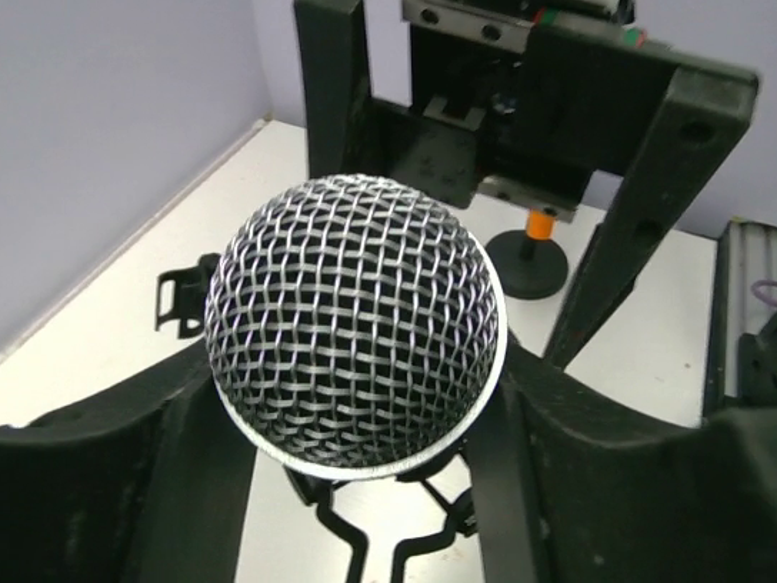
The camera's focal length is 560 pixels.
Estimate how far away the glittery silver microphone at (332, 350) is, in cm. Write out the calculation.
Real size ≈ 5.5 cm
Edge pixels: (247, 436), (459, 224)
Apparent size = sqrt((459 - 247)^2 + (436 - 224)^2) = 300 px
Depth = focal length * real size / apparent size = 560 * 5.5 / 300 = 10.3 cm
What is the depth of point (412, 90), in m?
0.21
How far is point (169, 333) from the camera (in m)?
0.64
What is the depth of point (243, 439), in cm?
12.1
